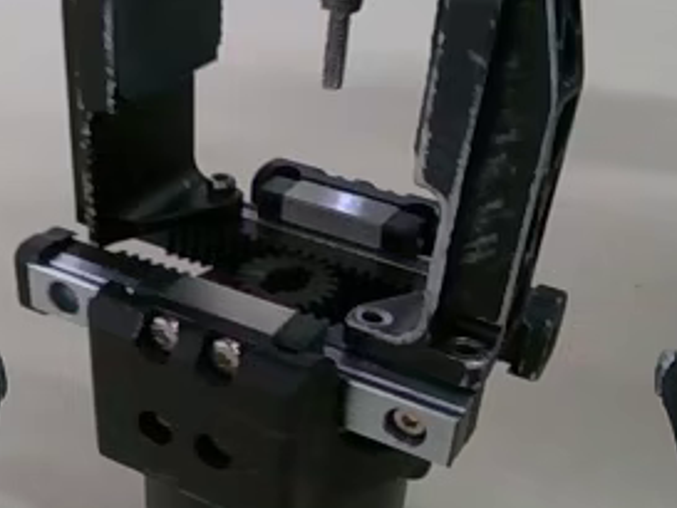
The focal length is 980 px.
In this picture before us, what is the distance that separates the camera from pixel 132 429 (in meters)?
0.14

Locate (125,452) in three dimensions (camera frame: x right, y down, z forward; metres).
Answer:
(-0.032, 0.030, 0.143)

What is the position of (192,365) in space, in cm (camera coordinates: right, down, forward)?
(-2.0, 1.5, 12.8)

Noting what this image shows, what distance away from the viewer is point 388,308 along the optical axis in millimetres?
139

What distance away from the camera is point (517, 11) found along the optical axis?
0.11 meters

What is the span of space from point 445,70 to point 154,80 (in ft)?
0.16

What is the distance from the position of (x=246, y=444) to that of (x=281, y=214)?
0.167ft

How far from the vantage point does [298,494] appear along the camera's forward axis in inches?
5.33

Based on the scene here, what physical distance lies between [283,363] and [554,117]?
4.4cm

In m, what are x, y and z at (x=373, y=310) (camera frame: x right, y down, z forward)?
(0.005, 0.008, 0.137)

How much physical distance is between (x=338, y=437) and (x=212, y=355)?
2.2 cm

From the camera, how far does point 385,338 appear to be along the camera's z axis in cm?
13.2

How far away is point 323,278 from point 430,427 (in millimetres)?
36

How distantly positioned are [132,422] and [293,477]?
1.00 inches

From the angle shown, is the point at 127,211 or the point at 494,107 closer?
the point at 494,107

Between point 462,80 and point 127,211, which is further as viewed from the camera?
point 127,211

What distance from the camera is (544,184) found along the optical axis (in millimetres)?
125

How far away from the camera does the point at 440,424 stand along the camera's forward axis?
5.01 inches

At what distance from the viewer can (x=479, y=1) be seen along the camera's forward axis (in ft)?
0.36

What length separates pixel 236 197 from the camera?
169 mm
